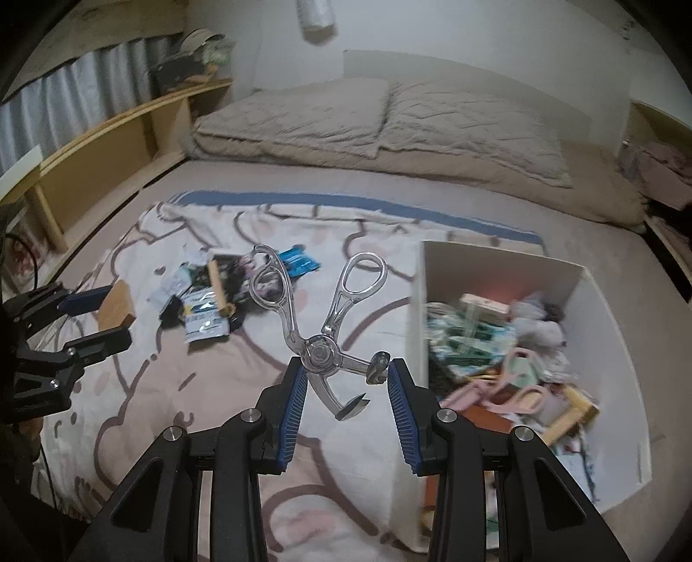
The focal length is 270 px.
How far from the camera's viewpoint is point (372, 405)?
0.279 metres

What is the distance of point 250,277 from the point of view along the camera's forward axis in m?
0.386

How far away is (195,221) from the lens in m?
0.505

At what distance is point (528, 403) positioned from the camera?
210 millimetres

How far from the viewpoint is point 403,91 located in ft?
2.406

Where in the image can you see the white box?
[606,320]

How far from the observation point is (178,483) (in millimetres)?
47

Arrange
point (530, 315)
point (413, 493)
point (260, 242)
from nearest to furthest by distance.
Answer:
point (413, 493) → point (530, 315) → point (260, 242)

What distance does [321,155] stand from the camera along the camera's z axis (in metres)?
0.750

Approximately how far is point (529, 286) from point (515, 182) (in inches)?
22.09

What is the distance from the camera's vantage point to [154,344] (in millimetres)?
322

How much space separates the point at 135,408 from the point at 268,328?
229 millimetres

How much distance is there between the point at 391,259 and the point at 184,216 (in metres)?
0.467

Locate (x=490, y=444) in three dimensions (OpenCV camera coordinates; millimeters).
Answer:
(45, 47, 67)

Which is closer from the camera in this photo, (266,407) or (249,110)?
(266,407)

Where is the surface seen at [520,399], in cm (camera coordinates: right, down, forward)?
(17.3, 10.2, 21.3)

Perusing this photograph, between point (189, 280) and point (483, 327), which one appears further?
point (189, 280)

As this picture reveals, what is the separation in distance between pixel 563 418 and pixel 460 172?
2.403 feet
